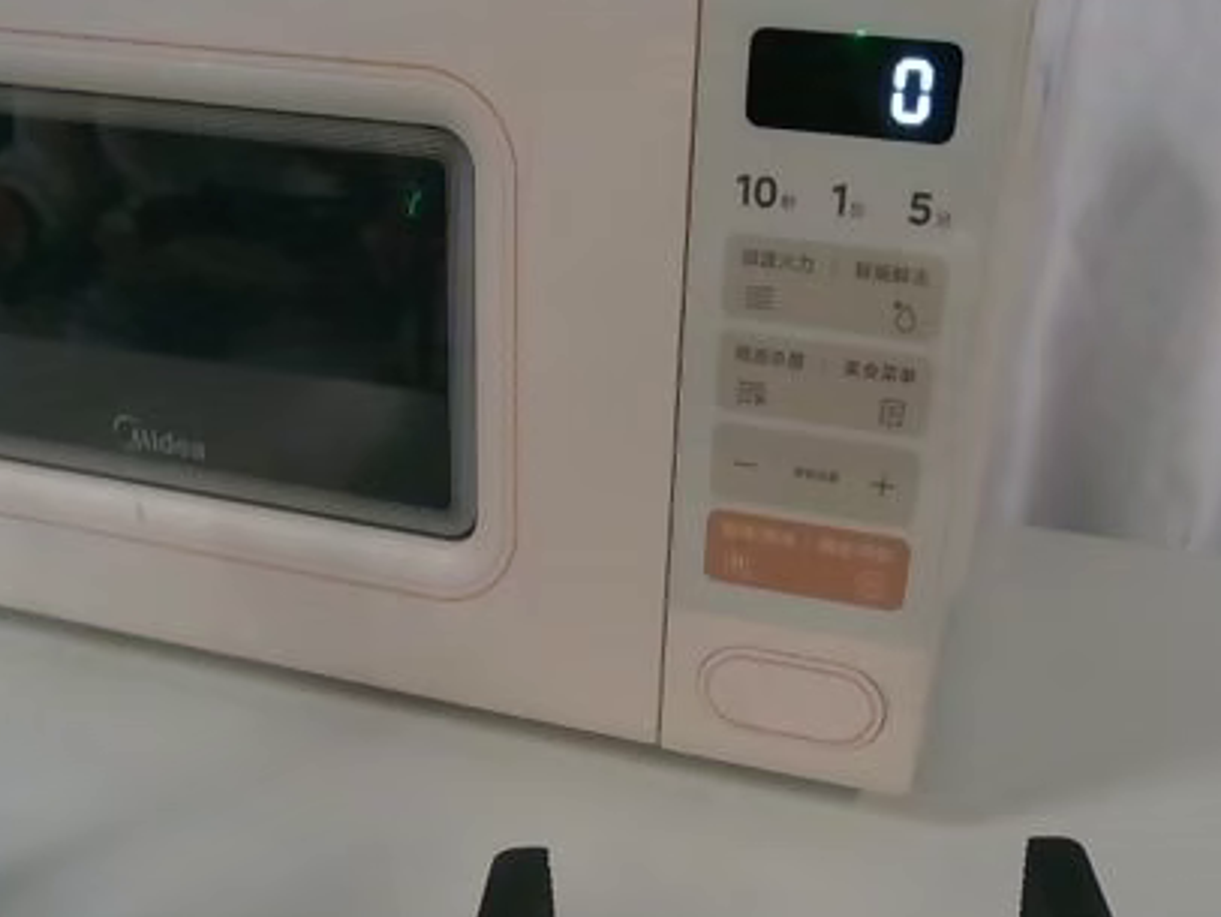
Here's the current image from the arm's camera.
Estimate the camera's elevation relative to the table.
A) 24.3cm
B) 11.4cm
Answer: A
